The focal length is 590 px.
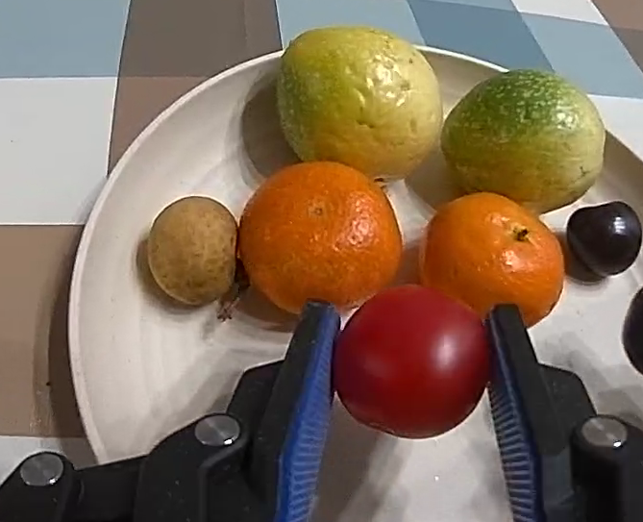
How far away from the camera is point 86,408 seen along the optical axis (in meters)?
0.117

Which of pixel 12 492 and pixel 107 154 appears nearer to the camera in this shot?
pixel 12 492

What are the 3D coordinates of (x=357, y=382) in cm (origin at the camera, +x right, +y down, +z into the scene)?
(0.6, 2.4, 11.3)

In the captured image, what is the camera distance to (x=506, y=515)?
143mm

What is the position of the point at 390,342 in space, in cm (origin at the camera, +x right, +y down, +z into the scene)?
(1.3, 1.6, 11.1)

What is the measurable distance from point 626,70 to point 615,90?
2.6 centimetres

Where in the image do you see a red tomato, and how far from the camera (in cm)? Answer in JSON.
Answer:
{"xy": [412, 376], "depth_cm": 10.8}

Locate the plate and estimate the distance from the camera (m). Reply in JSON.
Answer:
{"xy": [111, 236], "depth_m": 0.145}

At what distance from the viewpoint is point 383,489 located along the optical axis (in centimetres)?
14.4

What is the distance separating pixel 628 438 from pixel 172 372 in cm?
10.9

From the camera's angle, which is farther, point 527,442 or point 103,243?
point 103,243

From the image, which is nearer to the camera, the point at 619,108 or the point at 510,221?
the point at 510,221

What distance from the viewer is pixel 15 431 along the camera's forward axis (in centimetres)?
13.6

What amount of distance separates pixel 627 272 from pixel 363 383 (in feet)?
0.419

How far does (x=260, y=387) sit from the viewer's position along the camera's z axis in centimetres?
10.1

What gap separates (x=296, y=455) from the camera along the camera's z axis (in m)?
0.085

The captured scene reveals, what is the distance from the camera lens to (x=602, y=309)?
0.183 m

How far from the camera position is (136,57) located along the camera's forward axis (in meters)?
0.211

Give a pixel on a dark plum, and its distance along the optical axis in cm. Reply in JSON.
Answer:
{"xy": [605, 240], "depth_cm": 17.5}

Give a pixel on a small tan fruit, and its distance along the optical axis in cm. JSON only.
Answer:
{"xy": [194, 251], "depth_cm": 14.3}

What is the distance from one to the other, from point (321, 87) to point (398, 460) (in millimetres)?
101
